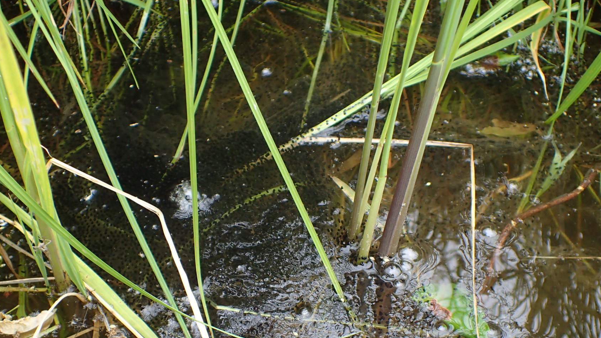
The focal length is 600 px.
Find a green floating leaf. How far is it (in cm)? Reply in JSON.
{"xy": [457, 313], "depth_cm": 34.6}
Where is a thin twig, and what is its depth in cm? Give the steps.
Location: (536, 211)
Opposite edges: (484, 286), (593, 169)
Size in the image = √((593 - 484)² + (286 - 169)²) = 160 px
Real size ≈ 10.6 cm
Depth = focal length × real size / size in the image = 600 × 10.6 / 160 = 39.8 cm
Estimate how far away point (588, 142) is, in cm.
43.0
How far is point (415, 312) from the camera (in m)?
0.348
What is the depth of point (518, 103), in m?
0.452
